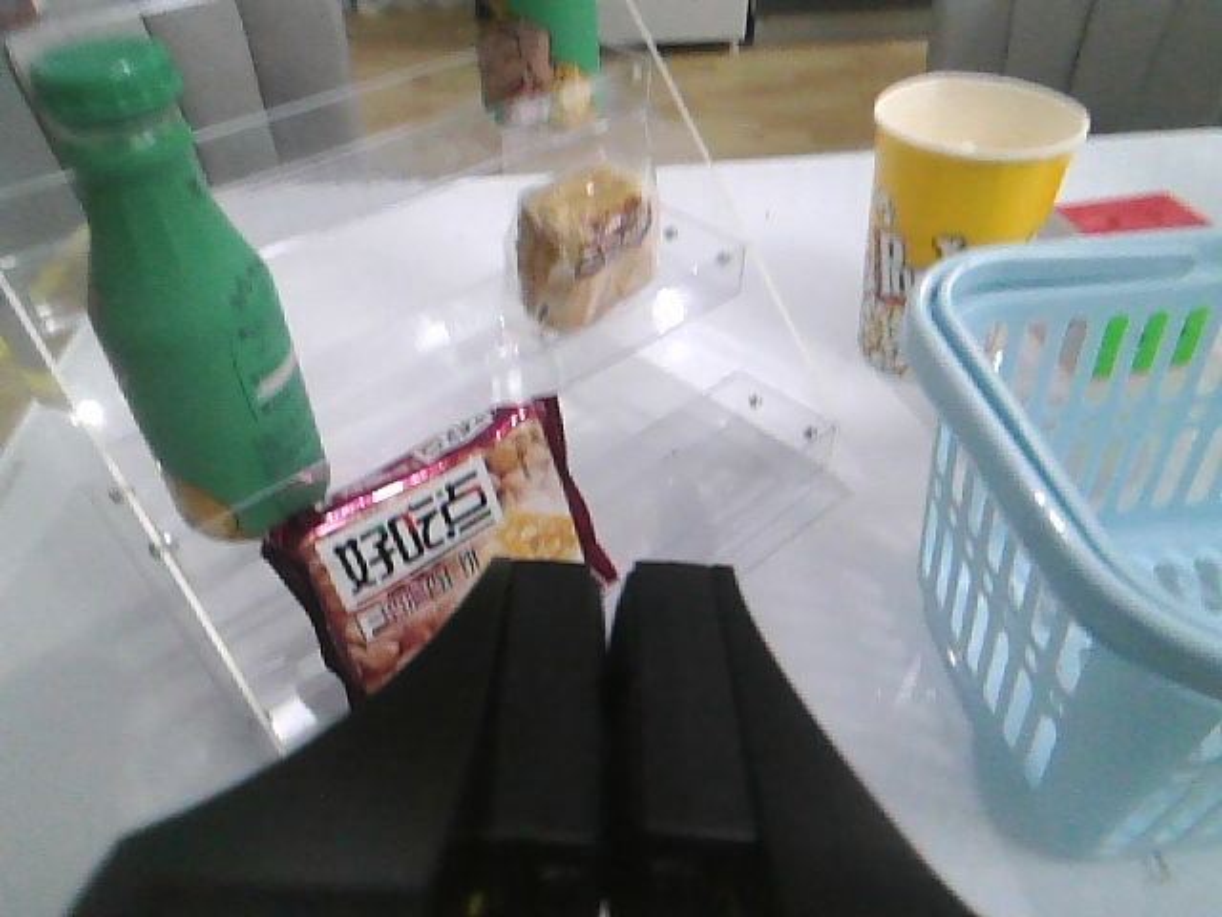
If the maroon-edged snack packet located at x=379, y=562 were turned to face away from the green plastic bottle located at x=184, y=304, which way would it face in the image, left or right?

right

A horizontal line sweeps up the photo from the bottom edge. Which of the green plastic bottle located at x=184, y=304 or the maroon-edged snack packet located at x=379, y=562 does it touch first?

the maroon-edged snack packet

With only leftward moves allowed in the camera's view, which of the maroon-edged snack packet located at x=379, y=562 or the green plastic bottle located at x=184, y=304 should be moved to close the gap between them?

the maroon-edged snack packet

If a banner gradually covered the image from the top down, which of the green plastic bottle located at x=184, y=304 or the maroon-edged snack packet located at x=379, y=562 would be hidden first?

the green plastic bottle

